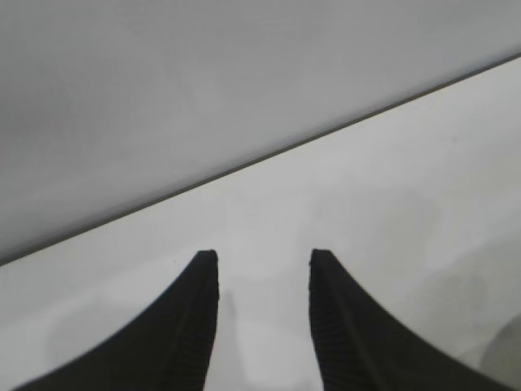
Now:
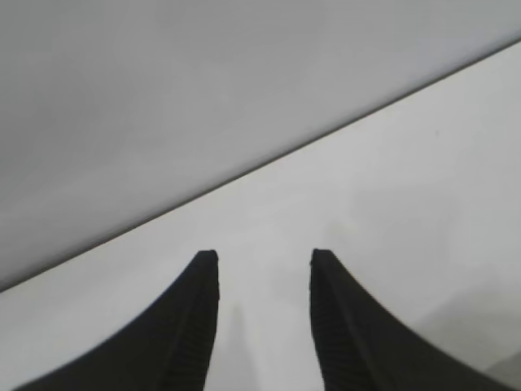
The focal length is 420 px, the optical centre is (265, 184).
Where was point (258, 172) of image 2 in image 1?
[251, 167]
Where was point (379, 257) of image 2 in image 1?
[385, 274]
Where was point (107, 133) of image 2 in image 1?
[74, 107]
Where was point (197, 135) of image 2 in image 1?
[185, 119]
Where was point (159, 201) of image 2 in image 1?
[133, 193]
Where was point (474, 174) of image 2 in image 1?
[492, 187]
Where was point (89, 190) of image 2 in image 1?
[48, 176]
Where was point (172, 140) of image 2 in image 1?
[154, 123]
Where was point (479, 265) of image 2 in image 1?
[496, 292]
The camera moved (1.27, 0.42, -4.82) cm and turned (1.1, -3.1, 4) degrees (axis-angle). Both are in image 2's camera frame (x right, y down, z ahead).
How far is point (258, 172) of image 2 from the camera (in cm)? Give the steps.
In image 1: (251, 167)
Lens distortion: small
Without the rotation = (251, 167) rotated by (-1.1, 3.1, -4) degrees = (273, 175)
Shift in x = 273 - 258 = 15 px
Pixels from centre = 273 - 265 = 8 px
Depth = (focal length · move right - pixels from centre · move ahead) / shift = (420 · 1.27 - 8 · (-4.82)) / 15 = (533.4 - (-38.56)) / 15 = 571.96 / 15 = 38.1 cm
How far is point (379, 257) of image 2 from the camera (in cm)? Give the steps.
In image 1: (385, 274)
Lens distortion: small
Without the rotation = (385, 274) rotated by (-1.1, 3.1, -4) degrees = (417, 275)
Shift in x = 417 - 379 = 38 px
Pixels from centre = 417 - 265 = 152 px
Depth = (focal length · move right - pixels from centre · move ahead) / shift = (420 · 1.27 - 152 · (-4.82)) / 38 = (533.4 - (-732.64)) / 38 = 1266.04 / 38 = 33.3 cm
